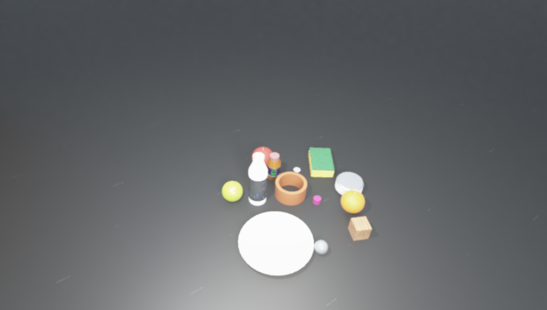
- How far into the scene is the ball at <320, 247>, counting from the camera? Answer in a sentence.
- Its depth is about 88.3 cm.
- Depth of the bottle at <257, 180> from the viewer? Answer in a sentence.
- The bottle at <257, 180> sits about 95.7 cm away.
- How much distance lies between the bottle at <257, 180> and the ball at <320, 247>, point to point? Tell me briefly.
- Somewhere around 24.5 cm.
